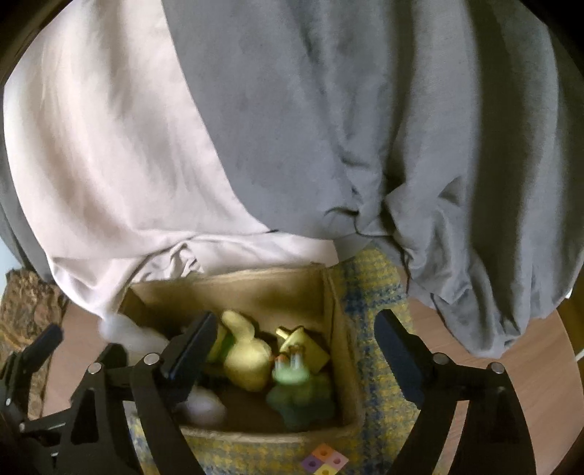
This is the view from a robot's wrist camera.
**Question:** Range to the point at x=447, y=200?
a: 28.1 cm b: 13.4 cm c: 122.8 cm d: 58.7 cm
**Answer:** a

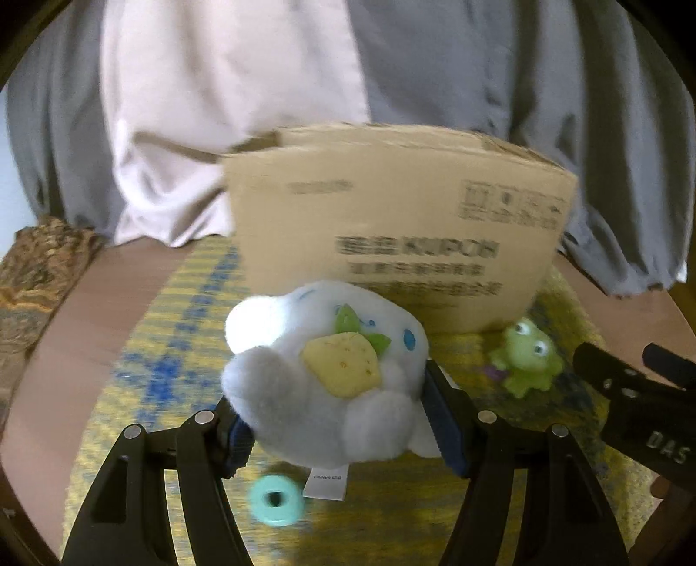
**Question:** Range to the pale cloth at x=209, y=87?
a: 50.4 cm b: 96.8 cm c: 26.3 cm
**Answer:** c

